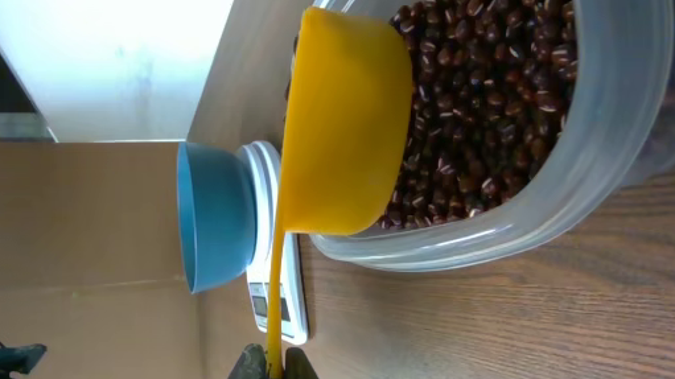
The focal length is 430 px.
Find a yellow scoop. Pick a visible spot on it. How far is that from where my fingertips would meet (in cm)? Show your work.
Where the fingertips would meet: at (279, 367), depth ≈ 9.5 cm
Yellow scoop: at (353, 74), depth ≈ 10.3 cm
Forward = object depth - fingertip depth = 10.3 - 9.5 = 0.8 cm
Right of the fingertips ≈ 1.8 cm
Down from the fingertips ≈ -6.7 cm
Total distance = √(forward² + right² + down²) = √(0.8² + 1.8² + (-6.7)²) = 7.0 cm
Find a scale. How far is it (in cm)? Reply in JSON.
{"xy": [259, 156], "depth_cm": 45.6}
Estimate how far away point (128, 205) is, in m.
1.231
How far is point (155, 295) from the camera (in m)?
1.214
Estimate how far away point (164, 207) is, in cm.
126.4
